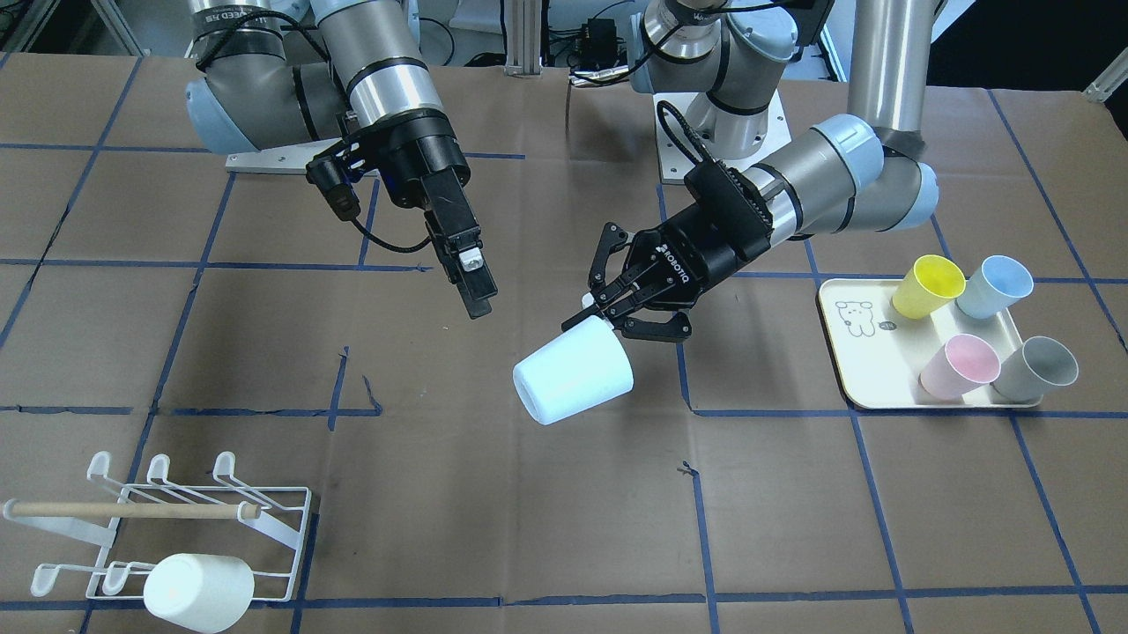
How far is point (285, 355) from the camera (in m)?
0.878
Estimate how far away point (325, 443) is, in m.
0.818
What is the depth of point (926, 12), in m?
0.609
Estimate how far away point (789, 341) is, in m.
0.938
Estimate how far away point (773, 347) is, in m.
0.926
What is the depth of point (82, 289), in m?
0.916
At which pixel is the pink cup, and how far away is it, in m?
(967, 363), 0.880 m
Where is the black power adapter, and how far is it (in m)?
(602, 46), 2.218 m
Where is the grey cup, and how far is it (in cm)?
(1040, 366), 88.2 cm
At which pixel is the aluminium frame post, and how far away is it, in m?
(523, 18), 1.093 m
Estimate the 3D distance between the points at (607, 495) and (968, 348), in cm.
55.6
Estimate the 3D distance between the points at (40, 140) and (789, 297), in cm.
129.0
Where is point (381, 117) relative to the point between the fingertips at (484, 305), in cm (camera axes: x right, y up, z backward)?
-8.4, 15.9, 2.2
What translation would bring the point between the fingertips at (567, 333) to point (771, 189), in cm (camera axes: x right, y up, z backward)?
17.5, 12.3, 2.2
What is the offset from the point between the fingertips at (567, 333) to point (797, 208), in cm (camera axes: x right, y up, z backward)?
20.5, 11.1, 0.1
